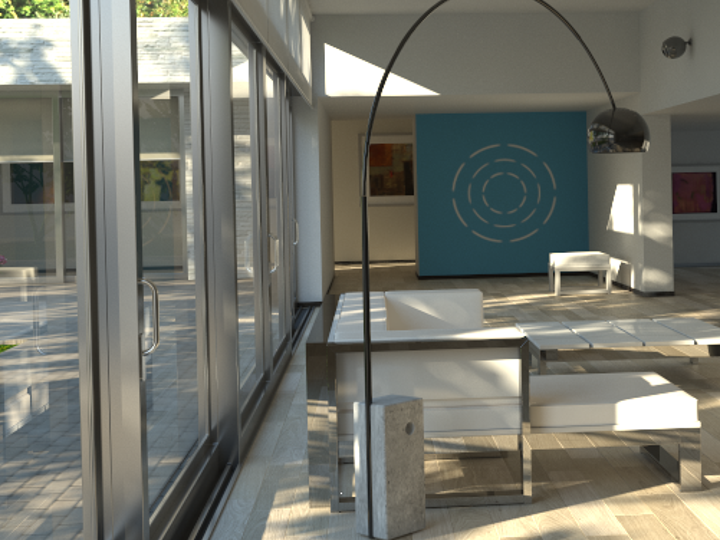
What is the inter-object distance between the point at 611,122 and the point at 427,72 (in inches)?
315

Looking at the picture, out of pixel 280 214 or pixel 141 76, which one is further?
pixel 280 214

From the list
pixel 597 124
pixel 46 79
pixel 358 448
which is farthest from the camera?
pixel 597 124

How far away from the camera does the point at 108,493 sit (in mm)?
3938

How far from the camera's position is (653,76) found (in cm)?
1269

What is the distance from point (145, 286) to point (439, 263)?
12720 millimetres

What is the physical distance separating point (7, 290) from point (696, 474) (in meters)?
3.01

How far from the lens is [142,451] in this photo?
3953mm

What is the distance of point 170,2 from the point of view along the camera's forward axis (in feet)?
16.1

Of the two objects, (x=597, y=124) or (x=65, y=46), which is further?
(x=597, y=124)

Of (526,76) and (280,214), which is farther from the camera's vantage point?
(526,76)

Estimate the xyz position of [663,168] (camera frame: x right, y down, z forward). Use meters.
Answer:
(3.24, -1.08, 13.36)

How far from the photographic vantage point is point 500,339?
4.88 metres

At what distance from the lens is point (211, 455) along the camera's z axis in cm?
559

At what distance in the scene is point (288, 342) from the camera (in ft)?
31.3

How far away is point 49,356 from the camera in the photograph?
339cm

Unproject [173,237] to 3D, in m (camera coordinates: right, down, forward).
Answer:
(-0.70, -0.12, 4.89)

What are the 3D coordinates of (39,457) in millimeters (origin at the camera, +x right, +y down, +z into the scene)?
(-789, 462, 3283)

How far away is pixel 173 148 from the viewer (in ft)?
16.1

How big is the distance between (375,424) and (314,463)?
0.60 meters

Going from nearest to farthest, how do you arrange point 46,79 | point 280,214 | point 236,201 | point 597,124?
point 46,79, point 597,124, point 236,201, point 280,214

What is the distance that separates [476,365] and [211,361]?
1382 mm

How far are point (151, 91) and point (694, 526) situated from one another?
245 cm
